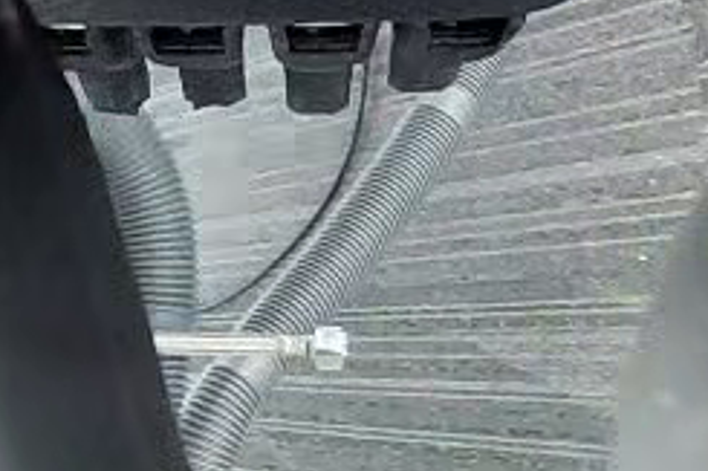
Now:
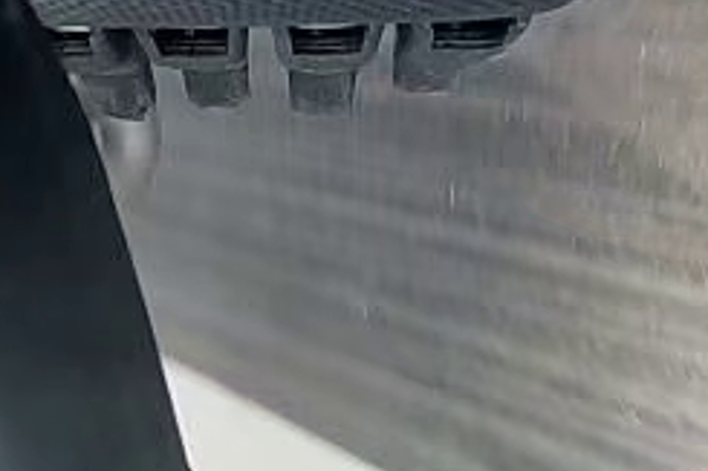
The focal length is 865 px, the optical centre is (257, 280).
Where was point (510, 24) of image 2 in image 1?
on the gripper
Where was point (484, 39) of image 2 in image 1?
on the gripper
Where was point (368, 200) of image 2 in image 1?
out of view
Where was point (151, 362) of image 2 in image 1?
on the gripper
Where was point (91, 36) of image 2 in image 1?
on the gripper
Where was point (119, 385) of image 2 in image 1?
on the gripper
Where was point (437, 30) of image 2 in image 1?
on the gripper
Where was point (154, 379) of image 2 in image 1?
on the gripper
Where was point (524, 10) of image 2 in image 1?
on the gripper
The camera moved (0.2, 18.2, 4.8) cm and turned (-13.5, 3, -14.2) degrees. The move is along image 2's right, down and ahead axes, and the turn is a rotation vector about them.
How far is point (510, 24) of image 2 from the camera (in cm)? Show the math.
Same point in image 1: it moves with the camera, so can't triangulate
Depth ≈ 10.1 cm
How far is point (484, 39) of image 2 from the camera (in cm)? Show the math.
Same point in image 1: it moves with the camera, so can't triangulate
Depth ≈ 10.5 cm
